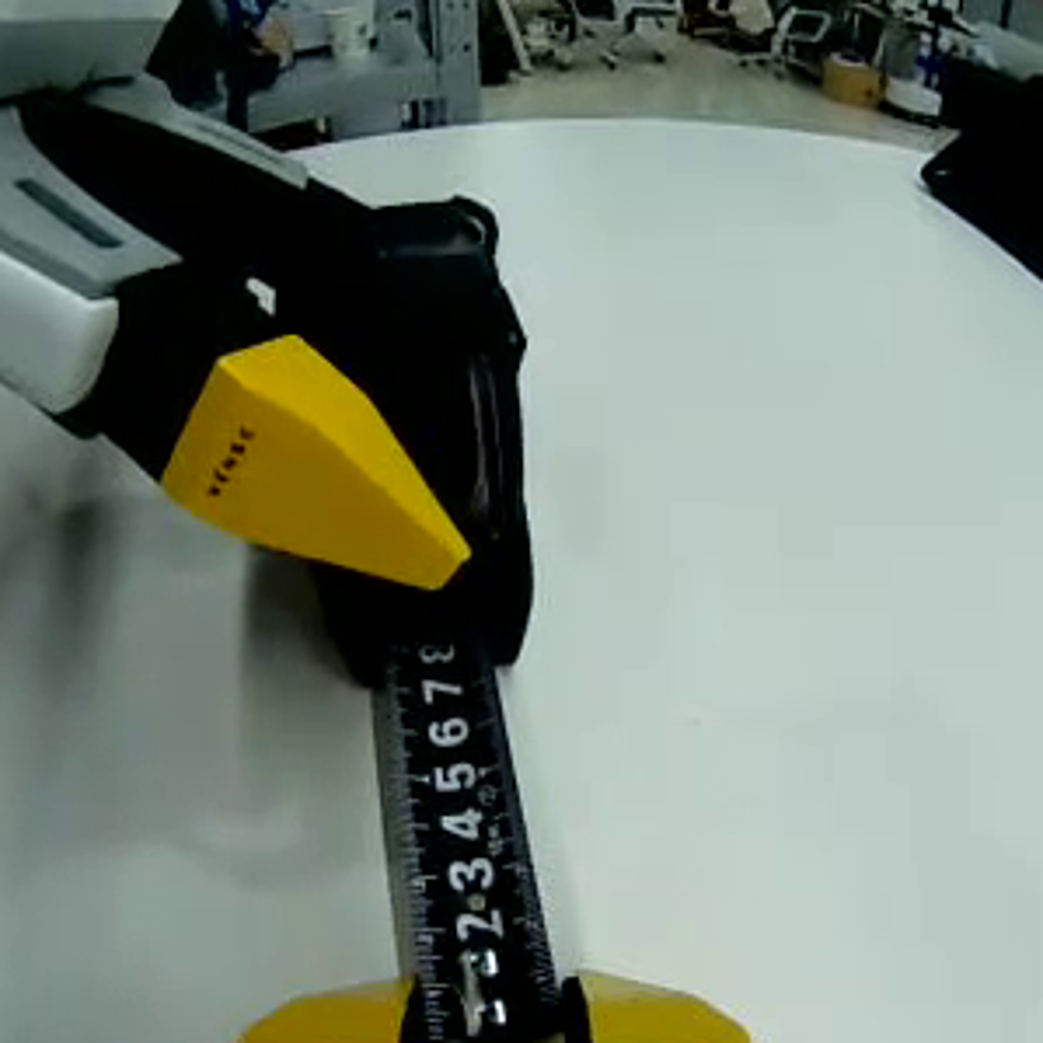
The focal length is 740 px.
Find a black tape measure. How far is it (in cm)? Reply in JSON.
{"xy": [462, 866], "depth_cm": 12.3}
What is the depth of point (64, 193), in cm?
10.0
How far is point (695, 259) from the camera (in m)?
0.285
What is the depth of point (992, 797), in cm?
13.9
